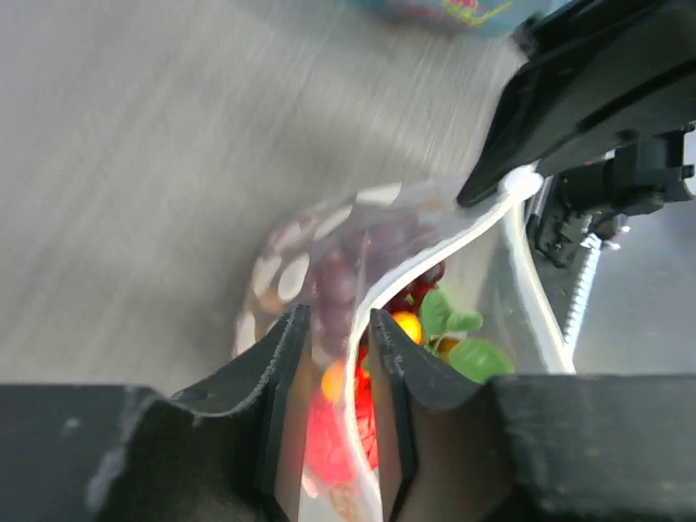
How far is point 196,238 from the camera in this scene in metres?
0.36

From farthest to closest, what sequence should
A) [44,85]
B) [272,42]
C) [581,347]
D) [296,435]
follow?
[581,347] → [272,42] → [44,85] → [296,435]

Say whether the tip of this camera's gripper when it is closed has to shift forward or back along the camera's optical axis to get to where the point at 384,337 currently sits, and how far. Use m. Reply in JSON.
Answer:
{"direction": "back", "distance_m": 0.038}

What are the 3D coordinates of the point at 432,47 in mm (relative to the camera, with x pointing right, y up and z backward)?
(96, 250, -490)

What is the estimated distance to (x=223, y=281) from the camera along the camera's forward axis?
1.215ft

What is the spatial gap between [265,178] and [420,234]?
221 mm

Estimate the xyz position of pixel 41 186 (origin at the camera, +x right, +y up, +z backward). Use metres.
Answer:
(-0.231, 0.058, -0.317)

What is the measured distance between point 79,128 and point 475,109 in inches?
16.33

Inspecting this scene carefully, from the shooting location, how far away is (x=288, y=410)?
88 millimetres

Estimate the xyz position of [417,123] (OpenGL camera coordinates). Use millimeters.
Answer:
(76, 155, -473)

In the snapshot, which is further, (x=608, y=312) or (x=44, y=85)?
(x=608, y=312)

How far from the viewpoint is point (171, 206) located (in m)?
0.36

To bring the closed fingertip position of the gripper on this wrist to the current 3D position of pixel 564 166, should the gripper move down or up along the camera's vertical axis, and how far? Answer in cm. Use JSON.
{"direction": "up", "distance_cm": 6.6}

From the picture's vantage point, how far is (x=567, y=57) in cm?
20.2

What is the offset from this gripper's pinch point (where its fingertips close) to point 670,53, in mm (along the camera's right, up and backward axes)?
(127, 99, -13)

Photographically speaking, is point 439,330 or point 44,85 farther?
point 44,85

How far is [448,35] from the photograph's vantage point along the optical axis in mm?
502

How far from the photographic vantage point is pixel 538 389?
0.113ft

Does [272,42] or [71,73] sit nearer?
[71,73]

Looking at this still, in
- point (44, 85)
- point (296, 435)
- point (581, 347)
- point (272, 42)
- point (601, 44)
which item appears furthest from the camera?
point (581, 347)

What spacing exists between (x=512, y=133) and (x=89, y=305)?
31.9cm

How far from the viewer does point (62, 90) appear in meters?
0.33

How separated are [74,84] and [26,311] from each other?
0.18 meters

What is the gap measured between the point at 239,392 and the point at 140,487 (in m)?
0.04

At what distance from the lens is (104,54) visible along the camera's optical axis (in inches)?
13.46

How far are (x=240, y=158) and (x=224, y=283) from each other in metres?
0.11

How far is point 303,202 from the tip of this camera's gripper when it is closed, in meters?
0.27
